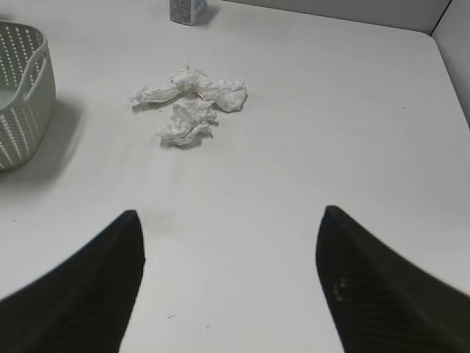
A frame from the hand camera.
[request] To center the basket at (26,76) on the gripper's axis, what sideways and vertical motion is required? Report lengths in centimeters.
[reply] 18.5 cm left, 0.7 cm up
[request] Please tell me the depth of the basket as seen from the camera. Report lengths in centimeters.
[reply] 33.4 cm
